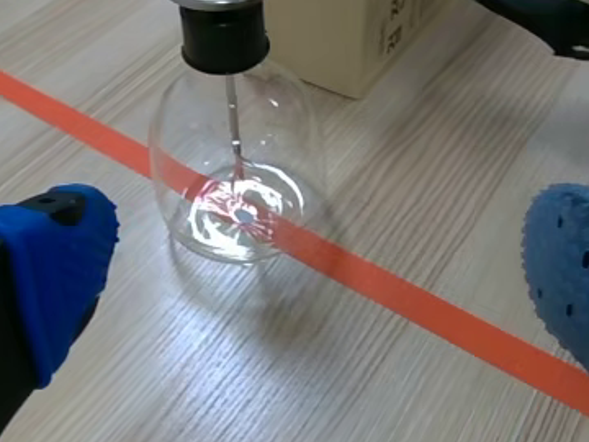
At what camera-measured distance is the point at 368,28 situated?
397mm

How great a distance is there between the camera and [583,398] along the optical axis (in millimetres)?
302

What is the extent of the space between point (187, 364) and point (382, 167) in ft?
0.548

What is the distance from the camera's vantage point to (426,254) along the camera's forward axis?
0.355 meters

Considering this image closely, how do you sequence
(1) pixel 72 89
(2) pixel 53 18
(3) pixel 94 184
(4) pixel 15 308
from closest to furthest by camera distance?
(4) pixel 15 308 < (3) pixel 94 184 < (1) pixel 72 89 < (2) pixel 53 18

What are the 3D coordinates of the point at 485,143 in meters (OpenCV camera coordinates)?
(0.119, -0.049, 0.406)

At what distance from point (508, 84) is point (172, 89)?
24.5cm

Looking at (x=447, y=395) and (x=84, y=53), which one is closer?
(x=447, y=395)

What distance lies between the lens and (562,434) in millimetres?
292

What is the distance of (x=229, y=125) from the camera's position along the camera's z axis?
0.988ft

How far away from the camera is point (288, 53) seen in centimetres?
43.9

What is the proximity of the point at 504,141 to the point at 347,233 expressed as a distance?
12.4 cm

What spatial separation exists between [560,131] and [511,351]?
0.536 feet

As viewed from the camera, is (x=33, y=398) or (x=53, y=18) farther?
(x=53, y=18)

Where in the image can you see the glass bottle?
(234,175)

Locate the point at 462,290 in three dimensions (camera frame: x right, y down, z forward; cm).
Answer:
(8.7, 3.6, 34.0)

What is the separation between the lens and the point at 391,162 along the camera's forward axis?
398 millimetres

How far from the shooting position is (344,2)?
383 mm
